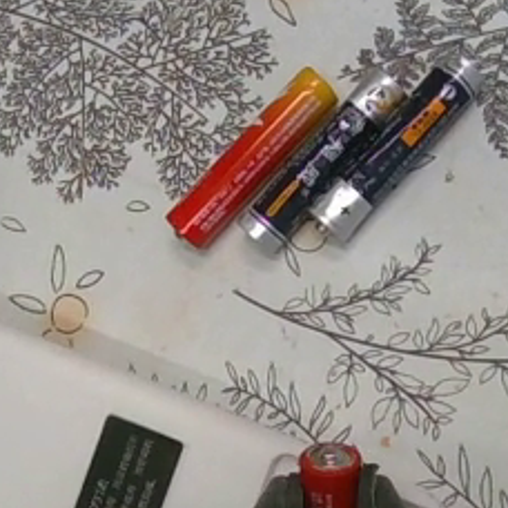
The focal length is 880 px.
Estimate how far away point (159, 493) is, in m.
0.163
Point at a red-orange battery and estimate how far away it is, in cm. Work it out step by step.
Pixel: (219, 197)
Opposite edges: (181, 237), (323, 83)
Apparent size = √((323 − 181)² + (237 − 83)²) = 209 px
Actual size ≈ 4.2 cm
Depth = focal length × actual size / apparent size = 880 × 4.2 / 209 = 17.7 cm
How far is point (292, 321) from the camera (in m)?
0.180
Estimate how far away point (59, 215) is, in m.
0.201
